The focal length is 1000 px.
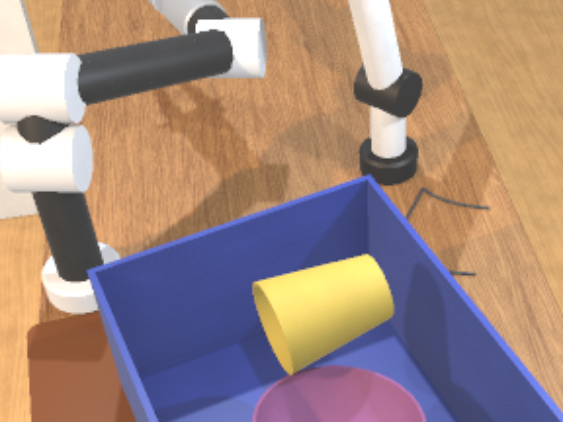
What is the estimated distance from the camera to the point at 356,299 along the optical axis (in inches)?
34.51

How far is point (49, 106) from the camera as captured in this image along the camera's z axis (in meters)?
1.000

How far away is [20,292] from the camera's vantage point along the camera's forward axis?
6.885ft

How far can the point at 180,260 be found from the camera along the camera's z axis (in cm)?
98.1

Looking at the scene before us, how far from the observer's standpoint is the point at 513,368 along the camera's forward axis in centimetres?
82.7

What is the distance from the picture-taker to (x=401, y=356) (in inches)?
41.46

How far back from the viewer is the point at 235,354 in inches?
42.28
